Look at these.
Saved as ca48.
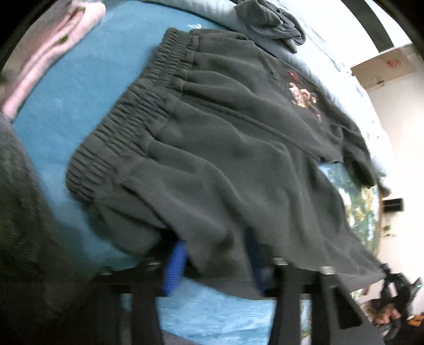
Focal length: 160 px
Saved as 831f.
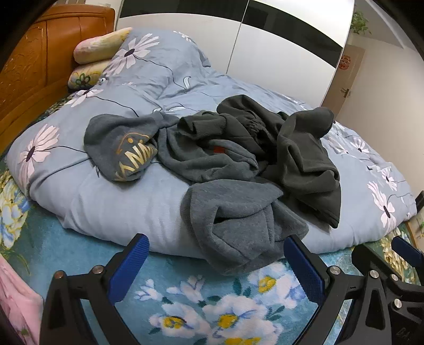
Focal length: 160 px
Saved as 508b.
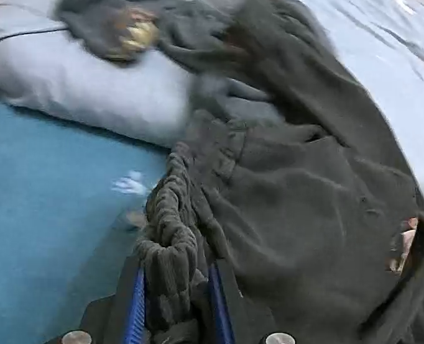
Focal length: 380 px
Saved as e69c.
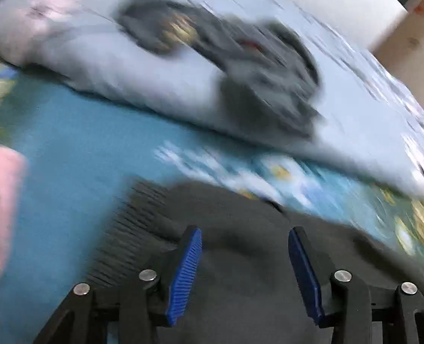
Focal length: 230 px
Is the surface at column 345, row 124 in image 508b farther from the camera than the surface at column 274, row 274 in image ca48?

Yep.

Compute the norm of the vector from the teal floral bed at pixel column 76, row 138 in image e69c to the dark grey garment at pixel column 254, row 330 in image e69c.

Approximately 0.26 m.

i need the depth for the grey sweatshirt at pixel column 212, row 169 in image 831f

Approximately 0.22 m.

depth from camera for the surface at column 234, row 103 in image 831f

Approximately 0.31 m.

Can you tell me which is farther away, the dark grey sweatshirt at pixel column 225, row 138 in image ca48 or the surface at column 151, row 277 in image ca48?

The dark grey sweatshirt at pixel column 225, row 138 in image ca48.

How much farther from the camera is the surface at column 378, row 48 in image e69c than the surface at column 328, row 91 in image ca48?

1.90 m.

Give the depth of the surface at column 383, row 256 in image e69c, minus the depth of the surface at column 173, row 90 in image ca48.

0.07 m.

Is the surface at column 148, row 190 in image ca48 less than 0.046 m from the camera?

Nope.

